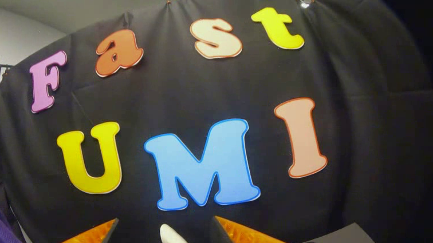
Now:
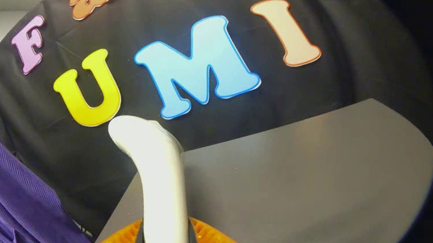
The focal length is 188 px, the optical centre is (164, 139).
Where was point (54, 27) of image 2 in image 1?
[74, 73]
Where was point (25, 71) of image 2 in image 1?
[33, 109]
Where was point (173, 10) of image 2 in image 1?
[198, 99]
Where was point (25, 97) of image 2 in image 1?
[27, 136]
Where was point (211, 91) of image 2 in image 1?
[211, 196]
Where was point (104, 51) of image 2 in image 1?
[116, 126]
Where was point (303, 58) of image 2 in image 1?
[308, 169]
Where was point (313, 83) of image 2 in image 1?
[310, 192]
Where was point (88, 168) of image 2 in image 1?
[71, 227]
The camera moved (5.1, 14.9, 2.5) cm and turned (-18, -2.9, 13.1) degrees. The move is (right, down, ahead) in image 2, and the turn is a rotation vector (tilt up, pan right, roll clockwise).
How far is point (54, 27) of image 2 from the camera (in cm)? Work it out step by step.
Same point in image 1: (74, 73)
Lens distortion: too large to triangulate
Depth by eye ~ 59.6 cm
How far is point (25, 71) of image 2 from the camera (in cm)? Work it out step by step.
Same point in image 1: (33, 109)
Lens distortion: too large to triangulate
Depth by eye ~ 70.5 cm
